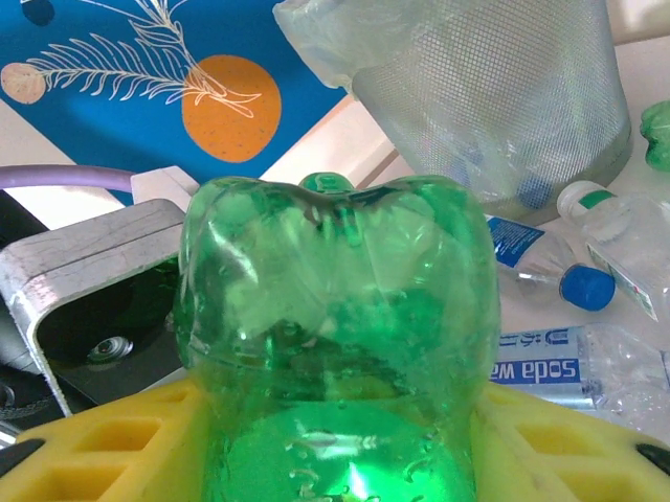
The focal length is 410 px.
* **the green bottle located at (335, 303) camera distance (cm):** 6.4
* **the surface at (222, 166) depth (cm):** 66.8
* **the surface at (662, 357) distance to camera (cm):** 23.4
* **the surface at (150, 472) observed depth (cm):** 5.7
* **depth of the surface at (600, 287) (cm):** 29.1
